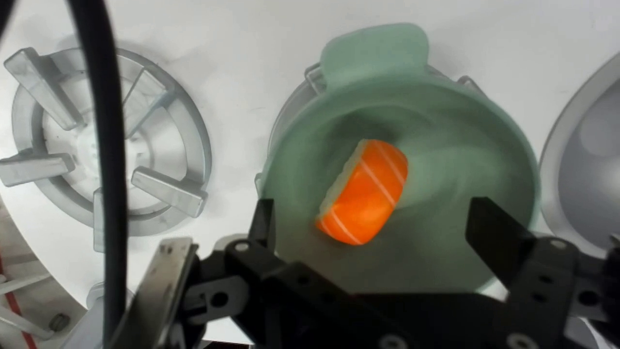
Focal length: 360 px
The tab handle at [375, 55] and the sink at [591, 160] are 7 inches apart.
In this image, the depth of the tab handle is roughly 5 inches.
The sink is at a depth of 9 inches.
